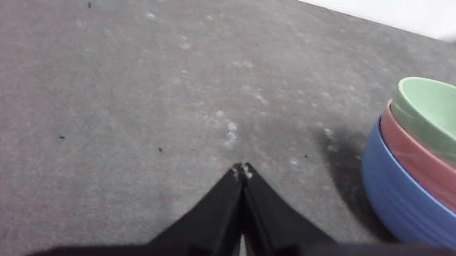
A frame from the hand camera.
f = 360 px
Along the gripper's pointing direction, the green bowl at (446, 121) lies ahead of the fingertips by 0.223 meters.
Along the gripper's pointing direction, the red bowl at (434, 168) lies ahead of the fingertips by 0.112 meters.
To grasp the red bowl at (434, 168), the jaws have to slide right.
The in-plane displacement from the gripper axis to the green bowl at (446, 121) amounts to 0.200 meters right and 0.072 meters down.
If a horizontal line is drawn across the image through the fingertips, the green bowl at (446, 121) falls above it.
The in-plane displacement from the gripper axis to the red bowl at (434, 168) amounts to 0.131 meters right and 0.059 meters down.
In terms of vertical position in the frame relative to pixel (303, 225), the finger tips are further up.
